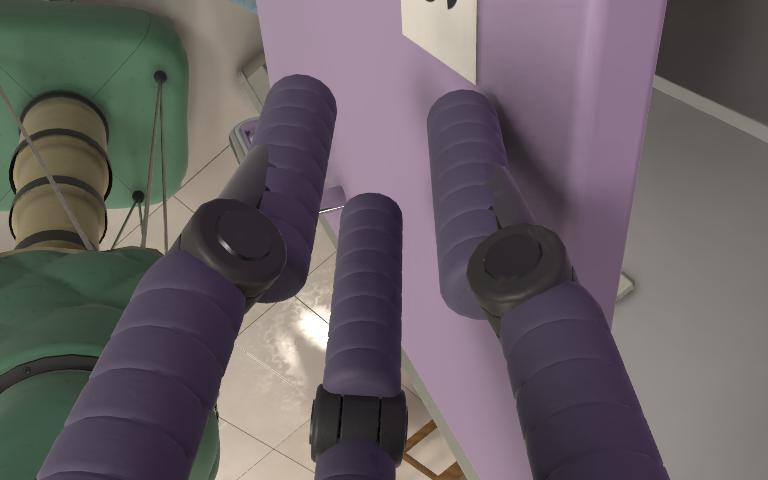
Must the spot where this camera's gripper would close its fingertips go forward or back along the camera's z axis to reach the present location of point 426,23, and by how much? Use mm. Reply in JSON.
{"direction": "forward", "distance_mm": 23}

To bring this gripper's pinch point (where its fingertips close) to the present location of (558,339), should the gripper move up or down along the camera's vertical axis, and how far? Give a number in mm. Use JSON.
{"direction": "down", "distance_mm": 23}

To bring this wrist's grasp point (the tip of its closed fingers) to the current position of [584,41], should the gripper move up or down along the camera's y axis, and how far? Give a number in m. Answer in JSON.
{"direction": "up", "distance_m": 0.019}

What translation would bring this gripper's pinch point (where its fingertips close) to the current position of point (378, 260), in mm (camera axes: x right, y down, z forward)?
(0, 15, 2)

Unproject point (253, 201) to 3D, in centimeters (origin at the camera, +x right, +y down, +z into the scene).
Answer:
(-1.9, -0.6, 9.7)

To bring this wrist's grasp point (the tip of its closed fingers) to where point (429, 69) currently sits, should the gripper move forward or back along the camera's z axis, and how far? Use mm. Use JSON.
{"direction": "forward", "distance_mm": 29}

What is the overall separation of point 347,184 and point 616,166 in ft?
0.54

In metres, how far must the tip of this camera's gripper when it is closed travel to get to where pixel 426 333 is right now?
0.10

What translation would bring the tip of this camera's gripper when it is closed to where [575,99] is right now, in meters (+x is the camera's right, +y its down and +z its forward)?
(0.032, -0.011, -0.023)

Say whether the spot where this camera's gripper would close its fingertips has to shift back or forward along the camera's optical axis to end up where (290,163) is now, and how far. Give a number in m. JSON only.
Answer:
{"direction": "back", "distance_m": 0.024}

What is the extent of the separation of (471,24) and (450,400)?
0.399 ft

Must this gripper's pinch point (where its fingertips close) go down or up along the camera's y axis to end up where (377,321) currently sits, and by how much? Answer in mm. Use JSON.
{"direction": "down", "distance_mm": 26}

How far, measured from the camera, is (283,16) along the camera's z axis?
0.30m

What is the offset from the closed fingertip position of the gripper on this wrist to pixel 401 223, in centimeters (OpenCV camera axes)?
(0.5, 0.7, 1.6)

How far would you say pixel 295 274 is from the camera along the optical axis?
0.10 meters

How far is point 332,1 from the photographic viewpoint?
0.22 m

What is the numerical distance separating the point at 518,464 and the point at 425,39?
107mm

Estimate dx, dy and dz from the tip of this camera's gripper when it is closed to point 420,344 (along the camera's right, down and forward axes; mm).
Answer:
(14, 46, 96)

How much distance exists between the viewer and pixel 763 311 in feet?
2.02

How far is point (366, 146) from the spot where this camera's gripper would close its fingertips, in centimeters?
10.0
